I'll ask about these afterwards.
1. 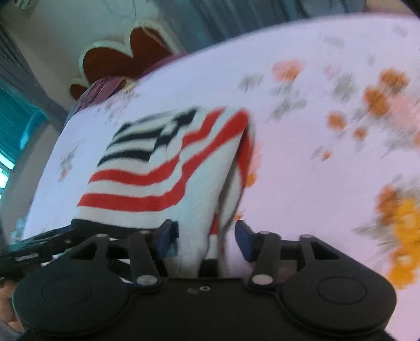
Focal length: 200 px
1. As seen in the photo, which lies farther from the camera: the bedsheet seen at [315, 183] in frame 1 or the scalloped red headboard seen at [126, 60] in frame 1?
the scalloped red headboard
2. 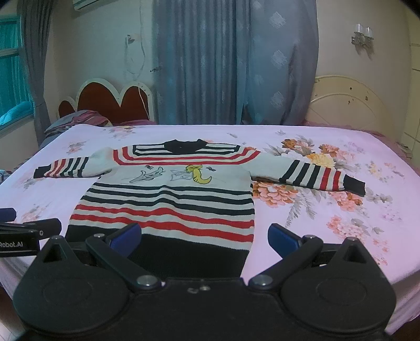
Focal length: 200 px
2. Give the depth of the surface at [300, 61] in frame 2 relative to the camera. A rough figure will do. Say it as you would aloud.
one thousand four hundred twenty-eight millimetres
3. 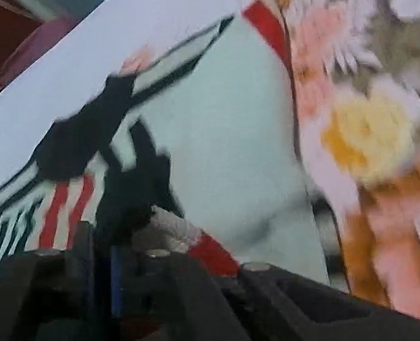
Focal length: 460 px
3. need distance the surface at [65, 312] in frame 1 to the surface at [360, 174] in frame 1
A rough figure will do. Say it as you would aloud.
two hundred one millimetres
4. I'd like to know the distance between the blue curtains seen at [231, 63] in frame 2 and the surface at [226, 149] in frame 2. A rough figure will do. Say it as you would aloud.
one thousand three hundred seventy-one millimetres
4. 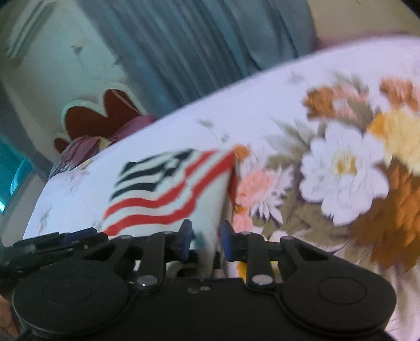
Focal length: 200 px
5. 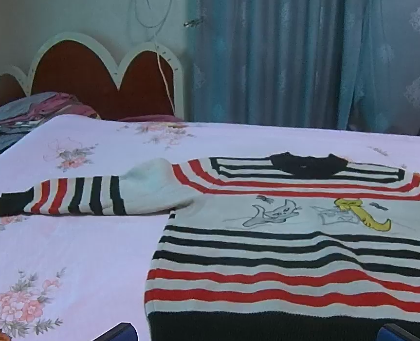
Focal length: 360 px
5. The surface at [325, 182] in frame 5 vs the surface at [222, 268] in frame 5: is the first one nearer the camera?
no
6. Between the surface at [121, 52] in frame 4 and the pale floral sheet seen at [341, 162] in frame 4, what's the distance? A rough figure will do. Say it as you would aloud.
one thousand six hundred sixty-two millimetres
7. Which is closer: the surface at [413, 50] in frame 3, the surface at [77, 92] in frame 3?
the surface at [413, 50] in frame 3
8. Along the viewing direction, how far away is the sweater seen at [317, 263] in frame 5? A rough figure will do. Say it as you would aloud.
four hundred thirty-one millimetres
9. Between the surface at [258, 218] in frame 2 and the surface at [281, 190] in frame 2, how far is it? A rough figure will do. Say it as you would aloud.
one hundred thirty-two millimetres
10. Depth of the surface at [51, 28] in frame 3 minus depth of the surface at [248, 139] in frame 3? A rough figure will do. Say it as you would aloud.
one thousand three hundred eighty-six millimetres
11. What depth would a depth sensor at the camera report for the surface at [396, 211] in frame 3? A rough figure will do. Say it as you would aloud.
two hundred twenty-two millimetres
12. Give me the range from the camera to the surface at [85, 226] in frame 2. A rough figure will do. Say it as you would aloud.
three hundred sixty-two millimetres
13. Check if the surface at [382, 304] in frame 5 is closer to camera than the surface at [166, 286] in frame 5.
yes
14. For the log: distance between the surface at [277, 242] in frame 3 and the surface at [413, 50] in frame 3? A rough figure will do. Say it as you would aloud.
one hundred forty-three millimetres
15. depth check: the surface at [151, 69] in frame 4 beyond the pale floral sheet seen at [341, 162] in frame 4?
yes
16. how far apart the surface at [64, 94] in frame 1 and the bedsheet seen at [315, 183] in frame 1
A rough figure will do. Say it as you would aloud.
two thousand five hundred sixty-three millimetres
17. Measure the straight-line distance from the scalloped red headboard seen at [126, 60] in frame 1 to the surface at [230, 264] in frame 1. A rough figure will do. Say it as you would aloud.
one thousand eight hundred sixty millimetres
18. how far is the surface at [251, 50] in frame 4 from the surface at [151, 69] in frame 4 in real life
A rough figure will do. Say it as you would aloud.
seven hundred eighty-four millimetres
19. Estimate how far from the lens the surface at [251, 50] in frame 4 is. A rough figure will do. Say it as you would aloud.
one thousand one hundred thirty-three millimetres
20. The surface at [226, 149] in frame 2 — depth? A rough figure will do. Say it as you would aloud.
six hundred ninety millimetres
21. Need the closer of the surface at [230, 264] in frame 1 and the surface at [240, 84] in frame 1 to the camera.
the surface at [230, 264] in frame 1
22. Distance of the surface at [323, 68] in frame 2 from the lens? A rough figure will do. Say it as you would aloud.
one thousand five hundred twenty-three millimetres
